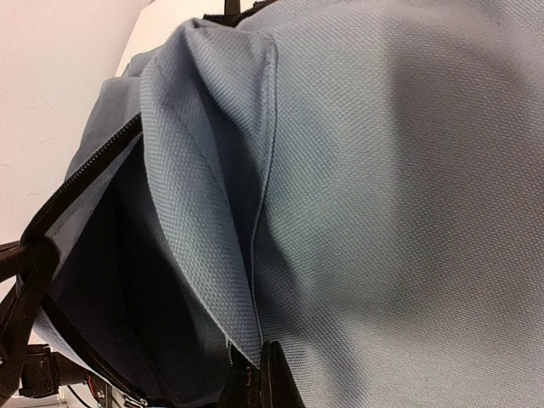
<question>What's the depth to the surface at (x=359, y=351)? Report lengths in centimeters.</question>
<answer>10.1</answer>
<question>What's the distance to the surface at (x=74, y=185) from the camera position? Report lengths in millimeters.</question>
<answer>105</answer>
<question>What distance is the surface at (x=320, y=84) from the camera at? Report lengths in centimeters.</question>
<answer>9.9</answer>
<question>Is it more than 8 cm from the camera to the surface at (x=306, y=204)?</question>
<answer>yep</answer>
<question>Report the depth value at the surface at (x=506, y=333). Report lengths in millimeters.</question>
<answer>81</answer>
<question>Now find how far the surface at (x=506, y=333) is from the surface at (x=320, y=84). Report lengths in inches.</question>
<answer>4.8</answer>
